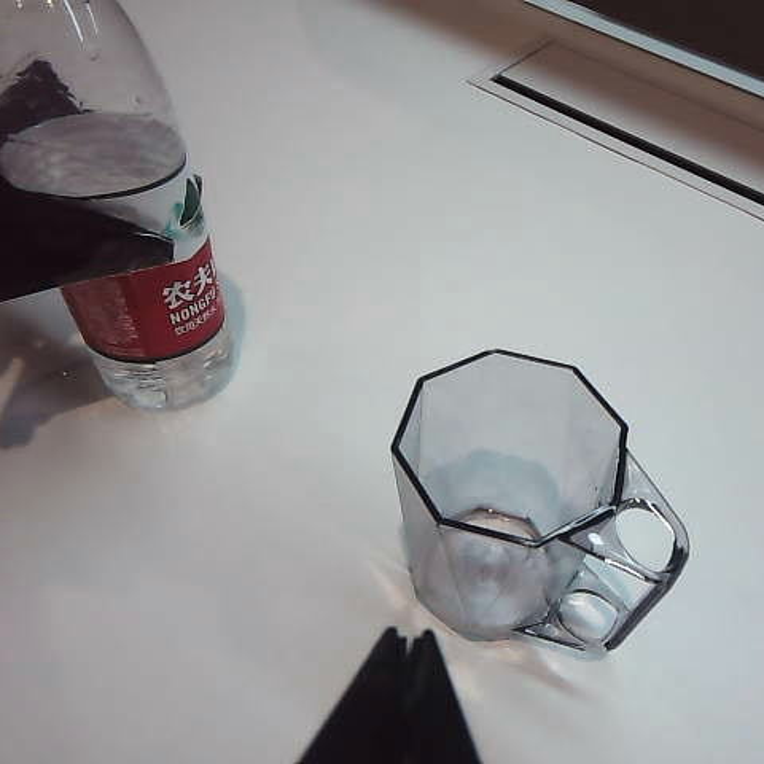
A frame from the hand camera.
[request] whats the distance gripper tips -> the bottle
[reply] 23.8 cm.
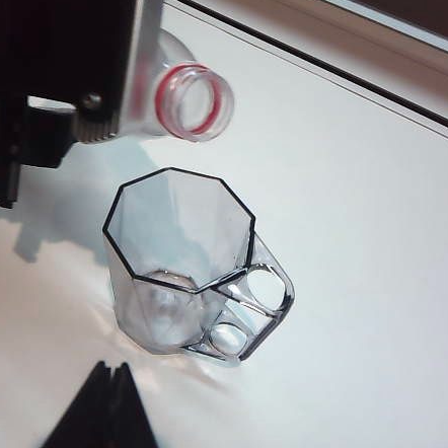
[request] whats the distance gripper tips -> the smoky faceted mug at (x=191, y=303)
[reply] 14.8 cm.
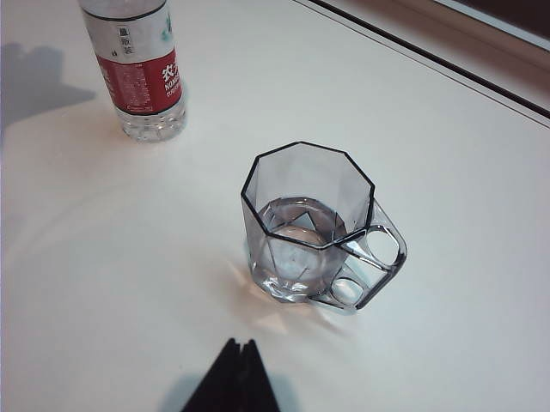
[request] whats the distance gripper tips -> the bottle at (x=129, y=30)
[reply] 26.7 cm.
